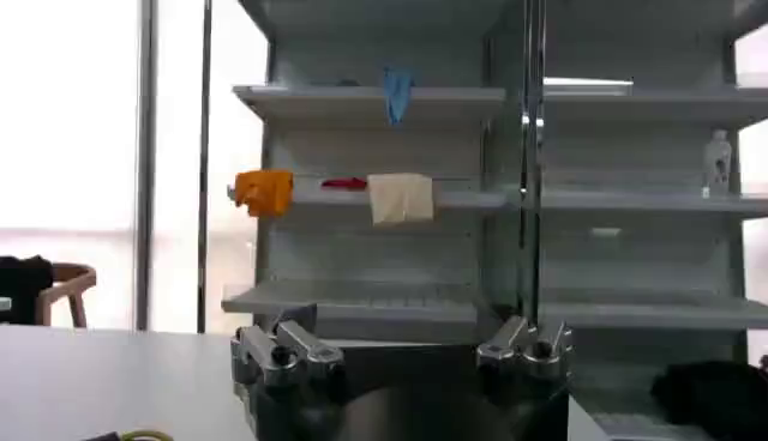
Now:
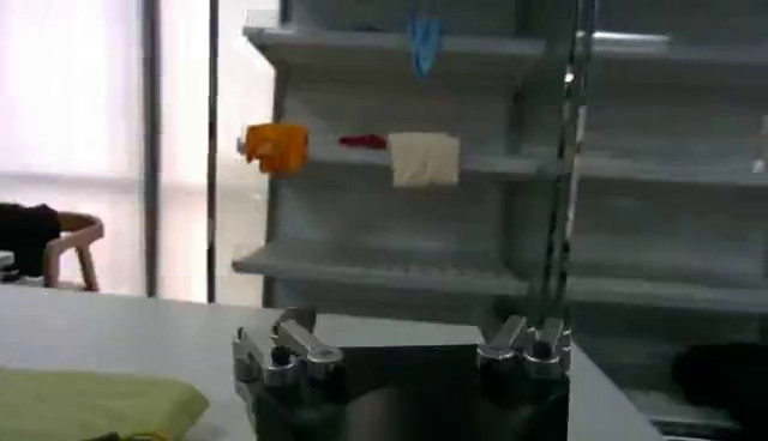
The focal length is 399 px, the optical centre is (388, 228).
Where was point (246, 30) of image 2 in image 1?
[236, 88]
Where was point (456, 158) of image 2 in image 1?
[430, 195]
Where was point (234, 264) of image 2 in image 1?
[224, 304]
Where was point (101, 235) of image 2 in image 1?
[93, 283]
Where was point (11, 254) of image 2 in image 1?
[9, 300]
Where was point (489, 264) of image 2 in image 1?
[469, 294]
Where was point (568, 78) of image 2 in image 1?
[524, 120]
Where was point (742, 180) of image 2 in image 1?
[694, 205]
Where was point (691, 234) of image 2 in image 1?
[659, 258]
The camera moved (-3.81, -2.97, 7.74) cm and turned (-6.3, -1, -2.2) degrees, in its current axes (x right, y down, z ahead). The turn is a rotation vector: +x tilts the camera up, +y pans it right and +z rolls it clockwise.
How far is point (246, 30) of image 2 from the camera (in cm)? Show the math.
Match in image 1: (236, 88)
Lens distortion: small
With the camera's turn undone = (236, 88) rotated by (6.3, 1, 2.2) degrees = (244, 32)
Parallax in x = 244 - 246 = -2 px, too small to triangulate
Depth ≈ 121.8 cm
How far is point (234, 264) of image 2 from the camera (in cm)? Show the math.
Match in image 1: (224, 304)
Lens distortion: small
With the camera's turn undone = (224, 304) rotated by (6.3, 1, 2.2) degrees = (232, 253)
Parallax in y = 253 - 264 = -11 px
Pixels from centre = 253 - 228 = 25 px
Depth = (focal length × move down - pixels from centre × move ahead) / parallax = (399 × (-2.97) - 25 × 7.74) / (-11) = (-1185.03 - 193.5) / (-11) = -1378.53 / (-11) = 125.3 cm
